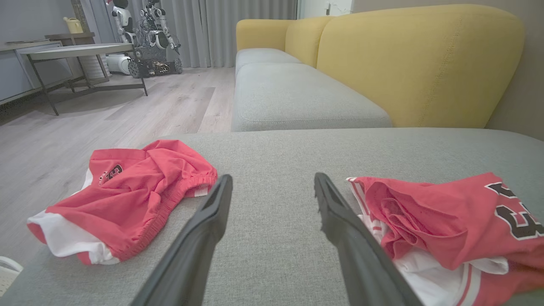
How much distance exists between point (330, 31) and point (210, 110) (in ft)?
3.450

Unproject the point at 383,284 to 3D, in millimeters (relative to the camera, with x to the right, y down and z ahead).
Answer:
(30, 33, 55)

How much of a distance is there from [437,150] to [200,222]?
1.611ft

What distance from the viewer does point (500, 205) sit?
0.716 feet

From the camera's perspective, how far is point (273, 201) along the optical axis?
0.290 metres

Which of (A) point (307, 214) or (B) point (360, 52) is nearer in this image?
(A) point (307, 214)

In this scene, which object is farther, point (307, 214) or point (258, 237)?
point (307, 214)

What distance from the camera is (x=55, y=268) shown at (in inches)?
8.56

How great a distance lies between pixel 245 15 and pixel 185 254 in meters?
3.903

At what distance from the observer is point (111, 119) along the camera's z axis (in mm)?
1503

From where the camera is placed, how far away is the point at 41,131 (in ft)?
4.369

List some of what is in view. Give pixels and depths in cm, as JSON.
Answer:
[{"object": "table", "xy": [77, 50], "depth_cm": 143.4}]

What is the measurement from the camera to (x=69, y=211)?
0.666 feet

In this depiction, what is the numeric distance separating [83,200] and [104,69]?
318.2 cm

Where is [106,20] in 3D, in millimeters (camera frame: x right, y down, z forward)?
(-2397, -2050, 2852)

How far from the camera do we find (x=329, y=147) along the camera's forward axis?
420mm

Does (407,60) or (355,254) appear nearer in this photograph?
(355,254)

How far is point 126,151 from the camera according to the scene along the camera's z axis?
336mm
